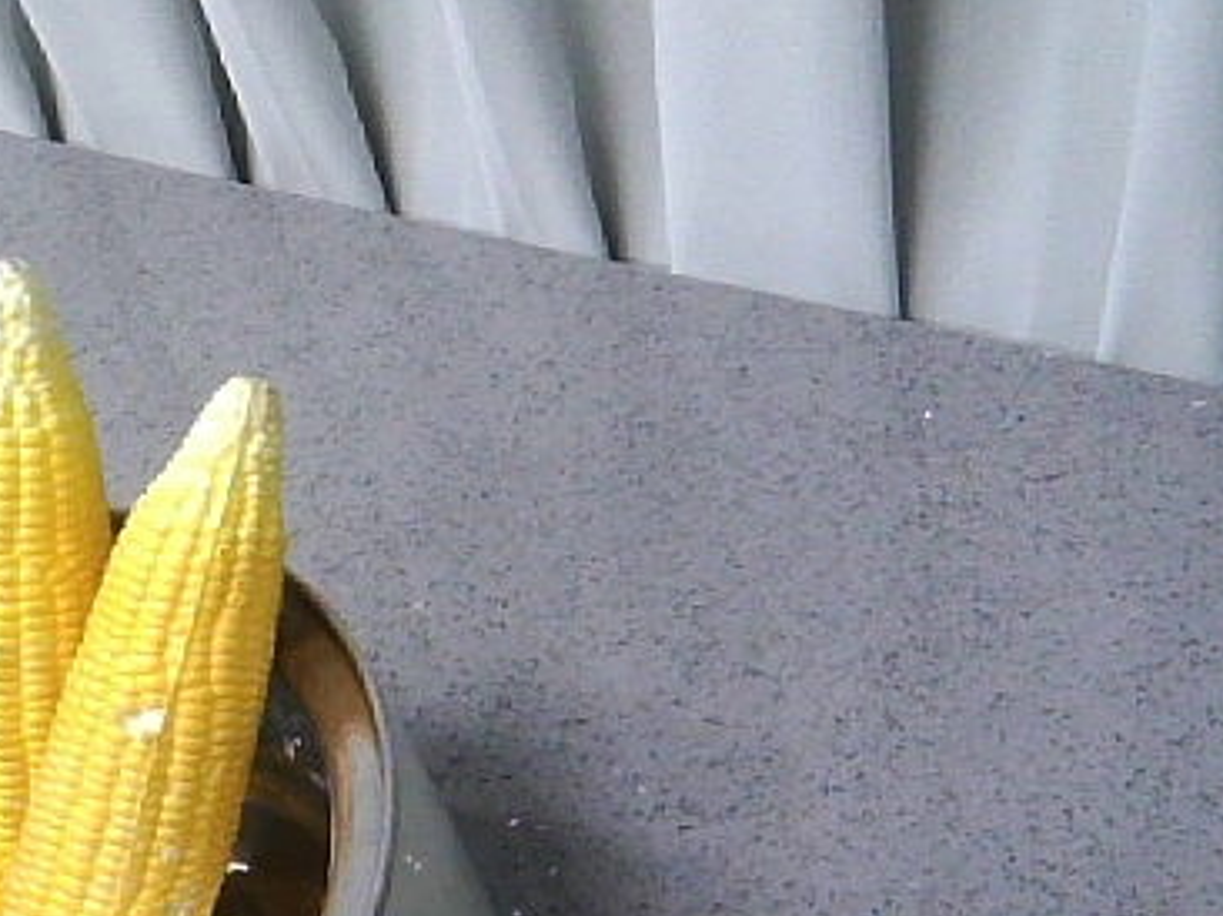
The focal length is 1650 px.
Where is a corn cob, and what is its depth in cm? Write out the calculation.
Pixel: (18, 463)
Edge pixels: (14, 262), (26, 810)
Apparent size = √((26 - 14)² + (810 - 262)²) = 548 px
Physical size ≈ 13.3 cm
Distance from the camera = focal length × physical size / apparent size = 1650 × 13.3 / 548 = 40.0 cm
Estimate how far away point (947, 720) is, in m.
0.52
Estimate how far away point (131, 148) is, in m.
0.83
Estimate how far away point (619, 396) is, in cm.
64.6
